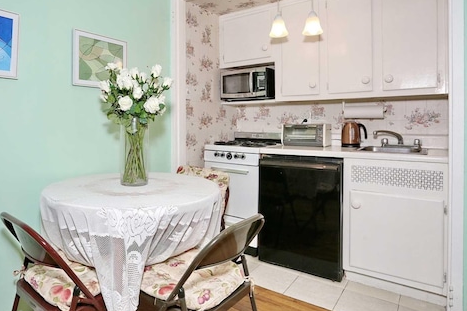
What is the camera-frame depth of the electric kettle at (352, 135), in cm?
277.5
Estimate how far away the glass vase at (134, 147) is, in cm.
168.5
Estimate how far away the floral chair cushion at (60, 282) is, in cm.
136.2
